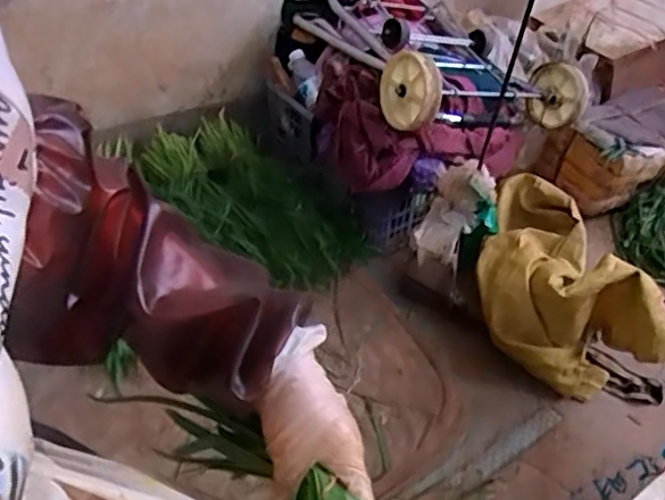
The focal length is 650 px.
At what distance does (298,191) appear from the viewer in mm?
1345

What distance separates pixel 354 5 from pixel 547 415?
0.890 m

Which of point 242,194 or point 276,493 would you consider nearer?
point 276,493

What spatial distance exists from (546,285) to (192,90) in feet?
2.946

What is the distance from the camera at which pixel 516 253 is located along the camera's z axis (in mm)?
1100

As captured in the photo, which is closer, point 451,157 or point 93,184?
point 93,184

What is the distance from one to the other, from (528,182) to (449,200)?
255mm

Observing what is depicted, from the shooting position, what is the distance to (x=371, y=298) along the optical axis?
4.183 ft

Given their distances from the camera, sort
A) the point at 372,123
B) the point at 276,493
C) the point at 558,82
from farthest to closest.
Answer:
the point at 558,82, the point at 372,123, the point at 276,493

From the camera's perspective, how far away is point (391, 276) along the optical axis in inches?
50.59

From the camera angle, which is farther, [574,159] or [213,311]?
[574,159]

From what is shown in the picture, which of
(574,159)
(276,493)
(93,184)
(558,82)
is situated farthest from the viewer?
(574,159)

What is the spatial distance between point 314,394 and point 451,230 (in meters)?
0.767

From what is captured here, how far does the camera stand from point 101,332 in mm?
406

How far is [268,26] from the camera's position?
1463mm

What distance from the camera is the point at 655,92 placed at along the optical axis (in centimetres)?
153.6

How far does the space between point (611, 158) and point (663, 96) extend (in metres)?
0.307

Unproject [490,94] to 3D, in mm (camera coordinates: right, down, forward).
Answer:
(293, -287, 1190)

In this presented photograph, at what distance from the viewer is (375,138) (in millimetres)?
1156

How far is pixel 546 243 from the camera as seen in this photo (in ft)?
3.744

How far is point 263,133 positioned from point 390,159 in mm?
409

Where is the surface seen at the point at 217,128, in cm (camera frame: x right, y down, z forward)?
(-25.6, -27.1, 146.9)

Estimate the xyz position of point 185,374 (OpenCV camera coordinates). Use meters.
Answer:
(-0.092, 0.078, 0.420)
